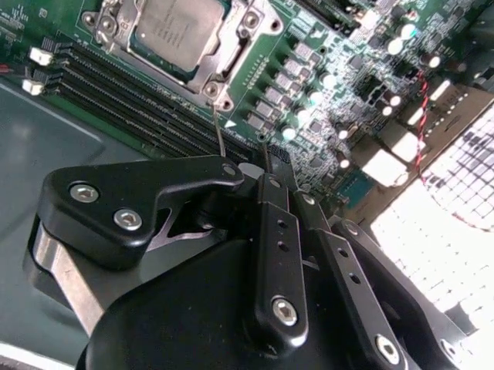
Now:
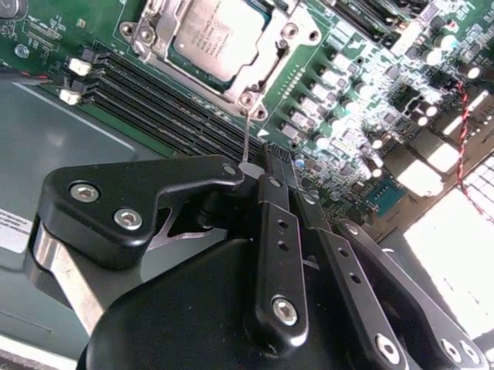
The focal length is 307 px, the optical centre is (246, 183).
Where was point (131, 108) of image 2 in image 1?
[97, 99]
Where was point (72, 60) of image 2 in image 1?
[33, 49]
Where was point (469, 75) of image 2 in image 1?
[431, 65]
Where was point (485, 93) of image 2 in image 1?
[447, 82]
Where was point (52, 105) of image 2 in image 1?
[15, 96]
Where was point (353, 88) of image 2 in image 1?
[318, 78]
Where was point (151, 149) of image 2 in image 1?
[119, 141]
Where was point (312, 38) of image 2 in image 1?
[274, 28]
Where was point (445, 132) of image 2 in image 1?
[410, 122]
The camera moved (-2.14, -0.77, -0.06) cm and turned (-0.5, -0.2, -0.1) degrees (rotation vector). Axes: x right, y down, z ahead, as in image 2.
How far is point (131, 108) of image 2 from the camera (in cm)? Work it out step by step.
In image 1: (97, 99)
Lens distortion: small
Without the rotation = (97, 99) rotated by (0.5, 0.2, 0.1) degrees = (98, 96)
Shift in x = 98 - 131 = -33 px
Pixels from centre = 98 - 246 = -148 px
Depth = (focal length × move right - pixels from centre × move ahead) / shift = (307 × (-2.14) - (-148) × (-0.06)) / (-33) = (-656.98 - 8.88) / (-33) = -665.86 / (-33) = 20.2 cm
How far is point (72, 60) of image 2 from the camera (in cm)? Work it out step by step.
In image 1: (33, 49)
Lens distortion: small
Without the rotation = (33, 49) rotated by (0.5, 0.2, 0.1) degrees = (34, 46)
Shift in x = 34 - 72 = -38 px
Pixels from centre = 34 - 246 = -212 px
Depth = (focal length × move right - pixels from centre × move ahead) / shift = (307 × (-2.14) - (-212) × (-0.06)) / (-38) = (-656.98 - 12.72) / (-38) = -669.7 / (-38) = 17.6 cm
